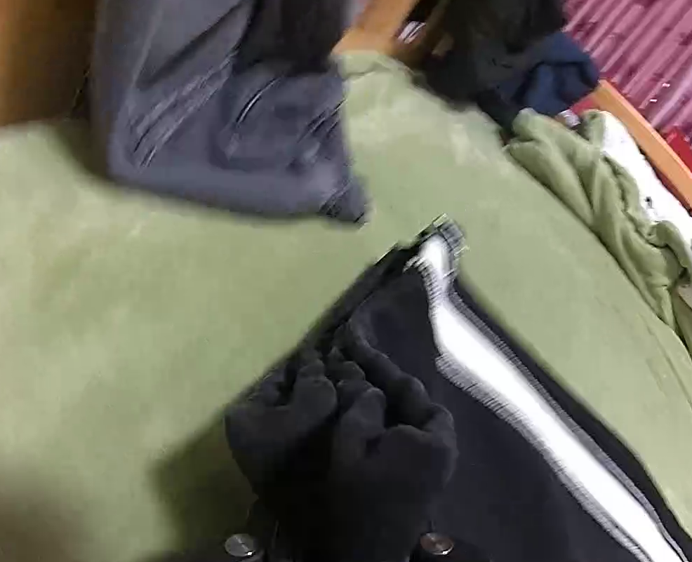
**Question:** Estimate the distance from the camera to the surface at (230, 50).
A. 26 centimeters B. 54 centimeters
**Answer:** A

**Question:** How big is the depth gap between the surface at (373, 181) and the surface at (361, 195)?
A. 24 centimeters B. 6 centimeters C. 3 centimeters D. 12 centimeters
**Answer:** B

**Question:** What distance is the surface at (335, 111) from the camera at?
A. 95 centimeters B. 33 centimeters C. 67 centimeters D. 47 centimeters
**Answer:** B

